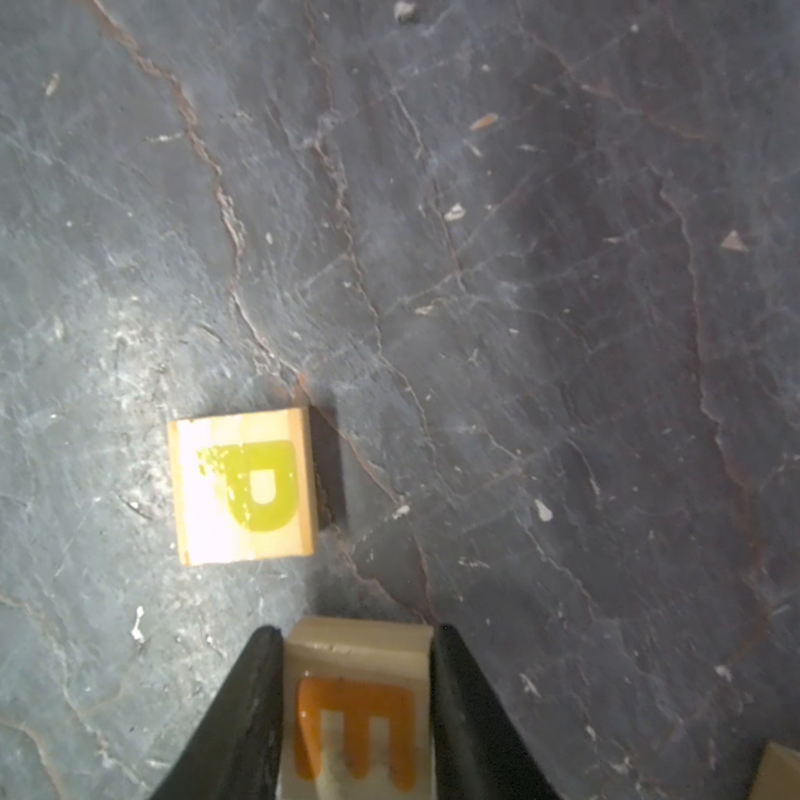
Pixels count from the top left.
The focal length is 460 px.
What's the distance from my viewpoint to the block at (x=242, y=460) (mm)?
about 100 millimetres
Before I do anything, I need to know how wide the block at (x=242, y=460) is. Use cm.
about 3.0 centimetres
